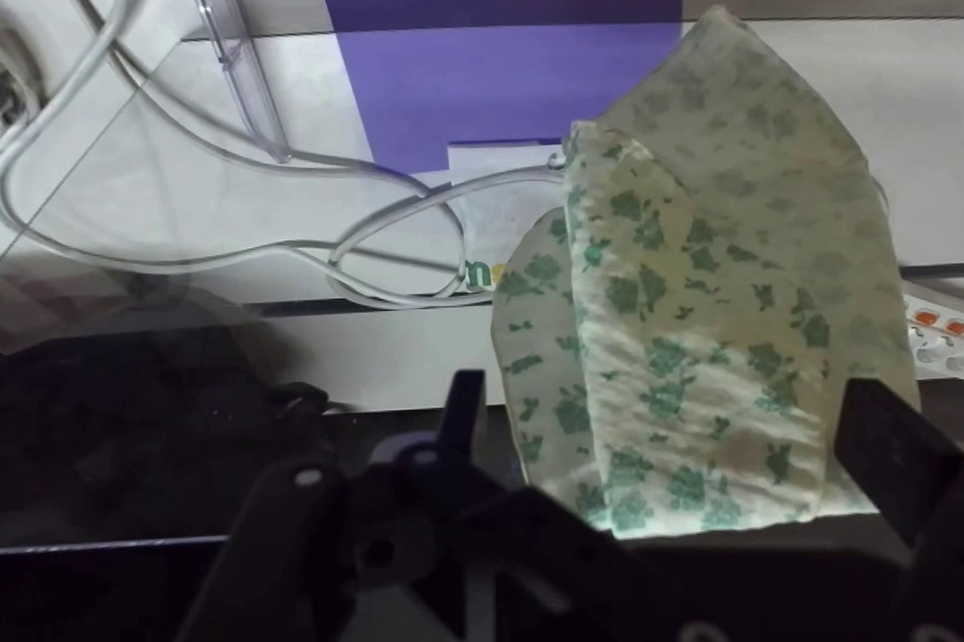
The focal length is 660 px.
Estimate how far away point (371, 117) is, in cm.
54.1
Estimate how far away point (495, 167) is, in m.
0.574
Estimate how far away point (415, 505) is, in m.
0.108
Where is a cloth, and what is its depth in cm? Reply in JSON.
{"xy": [701, 294], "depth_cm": 24.2}
